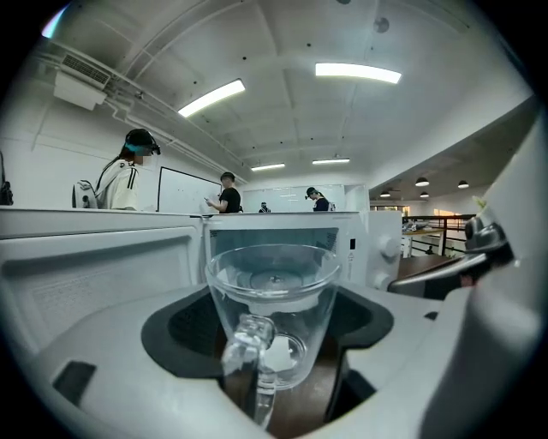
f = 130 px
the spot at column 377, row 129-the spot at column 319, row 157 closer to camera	spot at column 377, row 129
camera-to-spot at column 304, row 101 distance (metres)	2.48
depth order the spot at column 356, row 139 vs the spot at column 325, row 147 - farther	spot at column 325, row 147
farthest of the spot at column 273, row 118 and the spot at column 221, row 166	spot at column 221, row 166
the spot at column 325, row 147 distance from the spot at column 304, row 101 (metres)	2.29
